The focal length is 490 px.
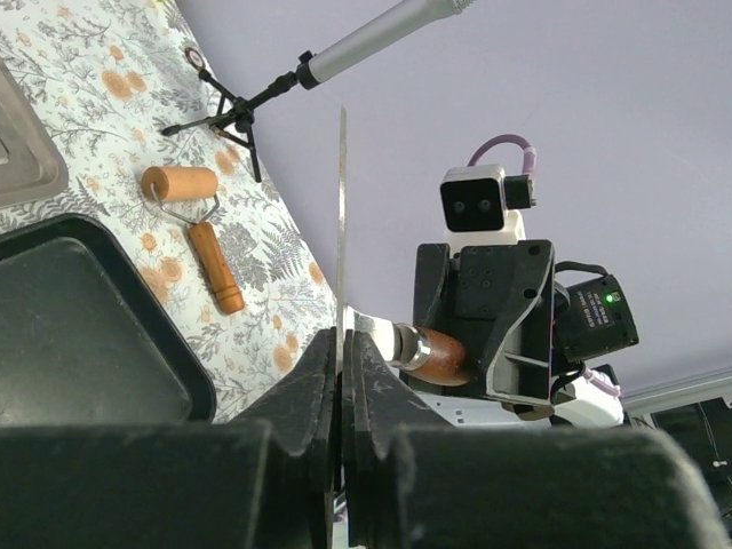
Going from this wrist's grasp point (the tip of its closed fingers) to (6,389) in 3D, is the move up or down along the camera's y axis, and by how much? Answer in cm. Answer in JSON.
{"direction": "down", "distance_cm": 6.5}

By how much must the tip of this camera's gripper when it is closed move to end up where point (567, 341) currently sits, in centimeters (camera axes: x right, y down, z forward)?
(15.7, 3.0, 22.1)

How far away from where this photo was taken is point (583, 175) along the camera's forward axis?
0.743 meters

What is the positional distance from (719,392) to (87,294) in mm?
929

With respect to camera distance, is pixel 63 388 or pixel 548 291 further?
pixel 63 388

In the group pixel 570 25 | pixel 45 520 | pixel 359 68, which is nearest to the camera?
pixel 45 520

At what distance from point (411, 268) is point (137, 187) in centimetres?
46.3

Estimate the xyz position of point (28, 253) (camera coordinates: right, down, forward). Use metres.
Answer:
(-0.289, -0.018, 0.409)

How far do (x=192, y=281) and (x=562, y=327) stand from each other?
0.409 metres

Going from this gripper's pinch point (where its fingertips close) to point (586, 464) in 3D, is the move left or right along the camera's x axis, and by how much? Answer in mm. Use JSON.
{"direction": "right", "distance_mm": 20}

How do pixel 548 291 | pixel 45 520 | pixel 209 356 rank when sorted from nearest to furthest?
pixel 45 520
pixel 548 291
pixel 209 356

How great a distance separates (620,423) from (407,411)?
601 mm

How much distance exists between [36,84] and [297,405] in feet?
1.834

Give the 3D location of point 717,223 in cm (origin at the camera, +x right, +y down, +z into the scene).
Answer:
(51.2, -7.4, 72.4)

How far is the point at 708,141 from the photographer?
69.0cm

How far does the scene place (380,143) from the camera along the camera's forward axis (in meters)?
0.798

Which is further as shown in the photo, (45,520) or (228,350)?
(228,350)

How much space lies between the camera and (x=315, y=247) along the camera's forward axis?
89.1 centimetres

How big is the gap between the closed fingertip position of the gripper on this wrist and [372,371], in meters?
0.045

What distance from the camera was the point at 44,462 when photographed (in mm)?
31

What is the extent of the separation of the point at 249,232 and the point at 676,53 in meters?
0.634

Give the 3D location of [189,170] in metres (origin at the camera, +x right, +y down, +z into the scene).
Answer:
(-0.214, -0.125, 0.590)

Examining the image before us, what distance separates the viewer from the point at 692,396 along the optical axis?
2.699 ft

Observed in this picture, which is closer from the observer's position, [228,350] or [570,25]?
[228,350]

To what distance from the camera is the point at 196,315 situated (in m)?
0.561

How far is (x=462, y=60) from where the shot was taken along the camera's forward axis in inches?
28.61

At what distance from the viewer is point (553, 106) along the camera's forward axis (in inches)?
28.34
